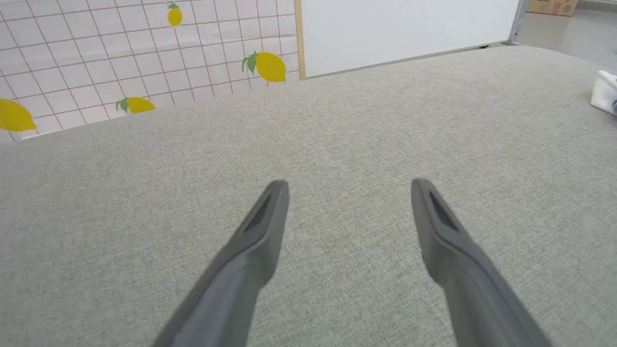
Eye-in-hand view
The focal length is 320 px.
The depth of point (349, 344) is 13.9 cm.
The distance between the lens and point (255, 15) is 79.4 cm.
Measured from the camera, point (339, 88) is 36.3 cm away.
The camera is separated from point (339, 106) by 31.9 cm.
